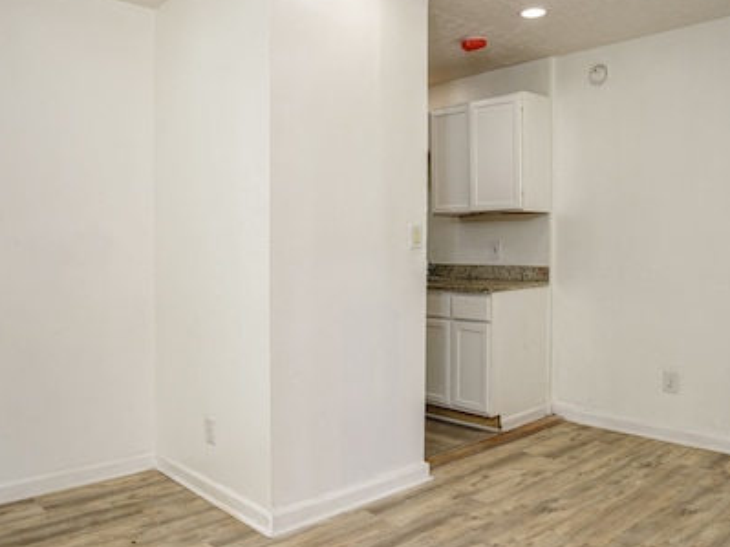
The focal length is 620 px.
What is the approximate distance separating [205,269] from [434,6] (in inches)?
75.5

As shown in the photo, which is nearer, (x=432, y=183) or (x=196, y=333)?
(x=196, y=333)

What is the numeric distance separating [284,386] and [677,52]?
3164mm

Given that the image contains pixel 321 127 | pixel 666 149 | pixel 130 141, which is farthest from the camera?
pixel 666 149

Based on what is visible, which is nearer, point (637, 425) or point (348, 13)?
point (348, 13)

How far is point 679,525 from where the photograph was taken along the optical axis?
279 cm

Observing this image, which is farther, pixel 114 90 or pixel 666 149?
pixel 666 149

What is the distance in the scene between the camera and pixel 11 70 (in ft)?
9.47

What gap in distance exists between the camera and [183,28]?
3105 millimetres

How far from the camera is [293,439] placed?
2.72 metres

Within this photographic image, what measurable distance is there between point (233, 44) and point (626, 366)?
10.4 ft

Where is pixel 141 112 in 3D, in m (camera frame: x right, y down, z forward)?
(-1.22, -0.88, 3.33)

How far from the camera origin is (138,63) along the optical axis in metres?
3.30

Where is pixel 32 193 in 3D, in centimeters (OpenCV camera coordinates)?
(-163, -39, 296)

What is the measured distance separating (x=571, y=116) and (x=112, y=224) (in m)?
3.14

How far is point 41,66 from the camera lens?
9.75 feet

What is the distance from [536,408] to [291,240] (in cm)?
254

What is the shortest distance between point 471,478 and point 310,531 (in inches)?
40.1

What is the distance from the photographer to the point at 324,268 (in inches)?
111

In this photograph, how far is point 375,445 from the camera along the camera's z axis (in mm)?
3048

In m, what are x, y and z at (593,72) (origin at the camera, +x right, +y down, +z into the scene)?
(1.54, -1.37, 4.27)

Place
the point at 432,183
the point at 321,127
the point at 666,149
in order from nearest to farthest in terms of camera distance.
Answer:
the point at 321,127 < the point at 666,149 < the point at 432,183

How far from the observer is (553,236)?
4.52 m
